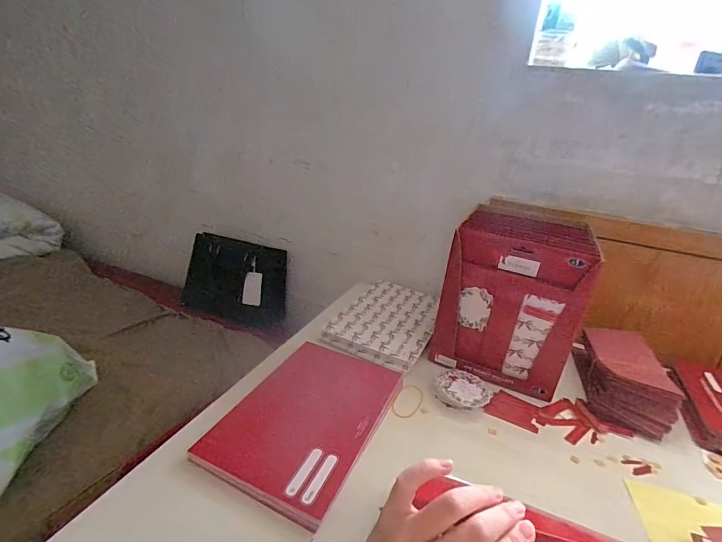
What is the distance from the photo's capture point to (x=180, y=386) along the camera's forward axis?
0.706 m

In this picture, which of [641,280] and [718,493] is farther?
[641,280]

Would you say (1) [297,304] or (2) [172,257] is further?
(2) [172,257]

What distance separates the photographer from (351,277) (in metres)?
1.008

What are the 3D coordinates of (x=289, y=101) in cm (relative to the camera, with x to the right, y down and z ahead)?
(-16.5, -39.0, 88.0)

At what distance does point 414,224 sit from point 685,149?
51.1 centimetres

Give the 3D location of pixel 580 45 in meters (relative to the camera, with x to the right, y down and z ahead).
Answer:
(0.574, -0.589, 1.000)

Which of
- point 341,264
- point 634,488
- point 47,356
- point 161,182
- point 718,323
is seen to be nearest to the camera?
point 634,488

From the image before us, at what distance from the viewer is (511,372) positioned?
24.15 inches

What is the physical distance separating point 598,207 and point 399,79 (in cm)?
47.4

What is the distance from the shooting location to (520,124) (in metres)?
0.745

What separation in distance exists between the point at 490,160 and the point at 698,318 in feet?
1.584

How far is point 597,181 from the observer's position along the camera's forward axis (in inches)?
28.48

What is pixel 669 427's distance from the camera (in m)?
0.550

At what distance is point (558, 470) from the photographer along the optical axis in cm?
48.6

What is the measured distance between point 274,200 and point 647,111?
0.804 m

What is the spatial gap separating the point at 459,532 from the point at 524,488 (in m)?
0.301

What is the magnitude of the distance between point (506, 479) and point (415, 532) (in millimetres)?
305

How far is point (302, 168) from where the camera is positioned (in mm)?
964

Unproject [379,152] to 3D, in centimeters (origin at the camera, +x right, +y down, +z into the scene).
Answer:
(4.4, -27.4, 88.8)

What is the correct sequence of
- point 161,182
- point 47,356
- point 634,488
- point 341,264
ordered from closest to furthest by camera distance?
point 634,488 → point 47,356 → point 341,264 → point 161,182

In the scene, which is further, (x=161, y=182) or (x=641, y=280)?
(x=161, y=182)

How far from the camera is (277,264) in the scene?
1.031m
